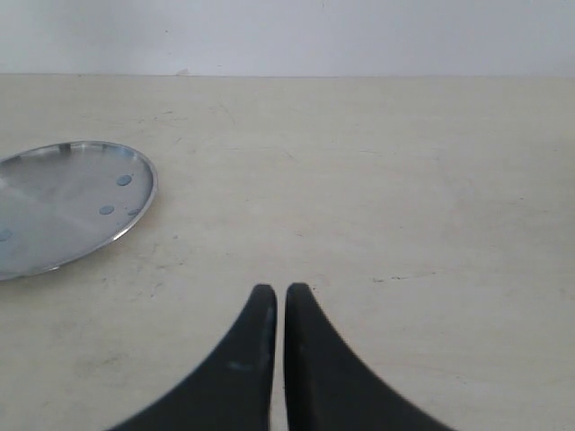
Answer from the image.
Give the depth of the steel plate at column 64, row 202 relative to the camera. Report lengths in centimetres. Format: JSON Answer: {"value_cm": 43}
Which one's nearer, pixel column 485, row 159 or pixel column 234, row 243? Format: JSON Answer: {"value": "pixel column 234, row 243"}
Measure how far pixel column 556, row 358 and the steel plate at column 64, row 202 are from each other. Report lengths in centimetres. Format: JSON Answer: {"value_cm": 43}
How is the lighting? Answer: Bright, soft and fairly even
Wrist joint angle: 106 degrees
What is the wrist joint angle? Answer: The wrist joint angle is 106 degrees.
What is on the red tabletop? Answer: The tabletop is pale beige, not red; a round metal plate is on it.
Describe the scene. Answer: A pale, wood-like tabletop fills most of the view, with a whitish surface behind it. A round, silvery metal plate is partly in view at the left edge. Two dark gripper fingers reach up from the bottom.
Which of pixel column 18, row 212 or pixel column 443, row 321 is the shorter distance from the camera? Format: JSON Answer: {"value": "pixel column 443, row 321"}
